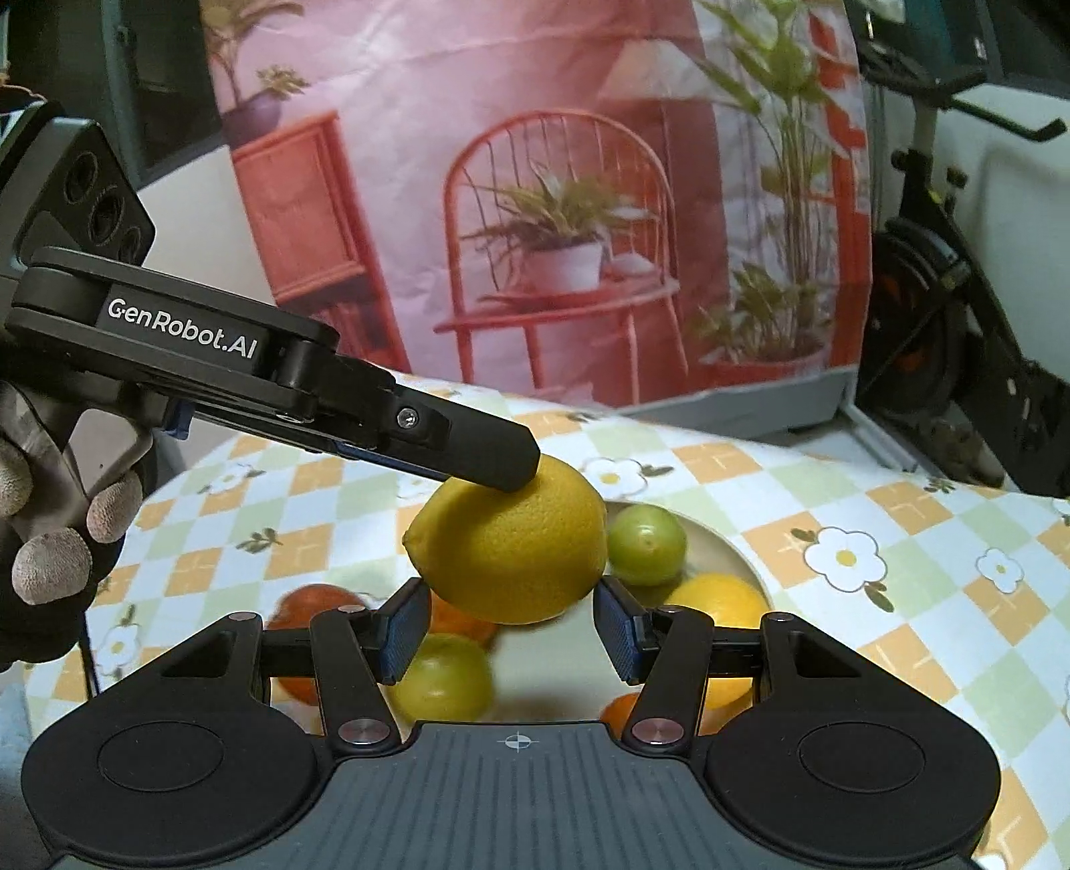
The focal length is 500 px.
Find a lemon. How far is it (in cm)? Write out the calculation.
Pixel: (507, 557)
Opposite edges: (417, 569), (607, 522)
Span in pixels = √((607 - 417)² + (569 - 522)²) = 196 px
Physical span ≈ 5.5 cm
Depth = focal length × physical span / span in pixels = 500 × 5.5 / 196 = 14.0 cm
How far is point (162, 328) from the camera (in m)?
0.074
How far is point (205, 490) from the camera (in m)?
0.470
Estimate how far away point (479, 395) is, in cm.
53.8
